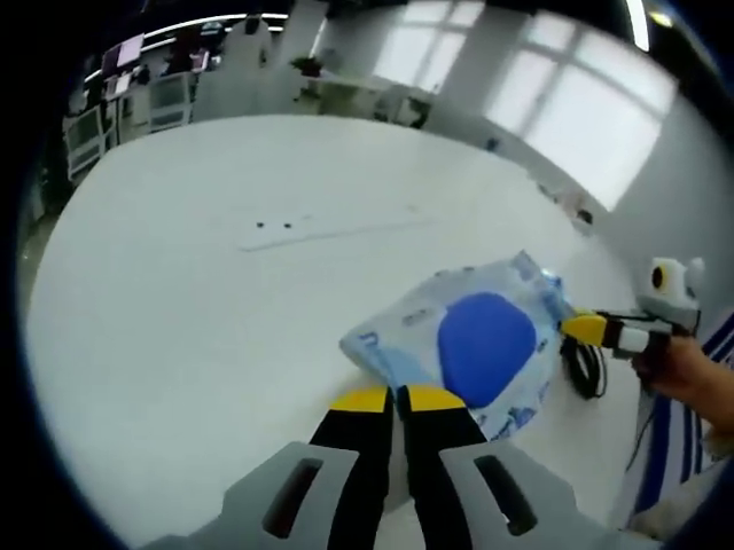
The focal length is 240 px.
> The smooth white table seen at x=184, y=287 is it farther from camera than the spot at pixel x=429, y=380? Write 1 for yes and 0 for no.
1
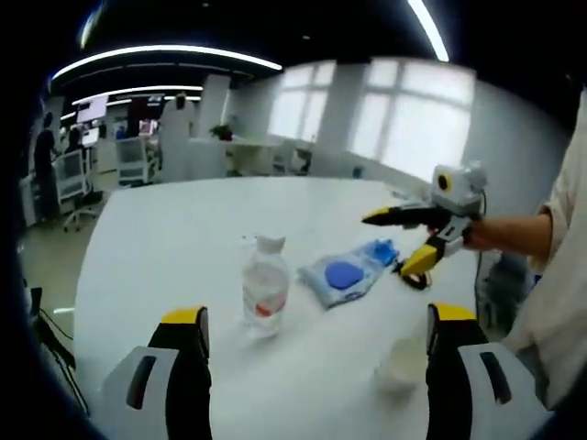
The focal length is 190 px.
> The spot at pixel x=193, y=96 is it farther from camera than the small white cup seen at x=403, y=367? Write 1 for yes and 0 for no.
1
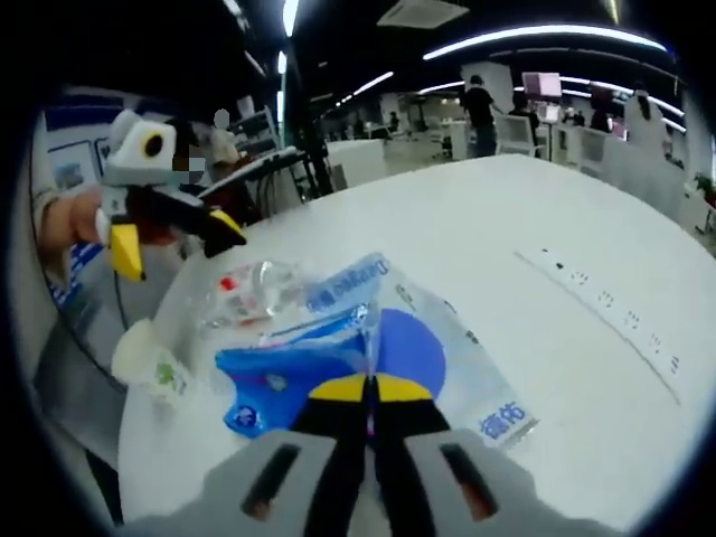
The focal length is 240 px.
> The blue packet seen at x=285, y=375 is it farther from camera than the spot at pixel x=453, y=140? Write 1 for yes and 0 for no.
0
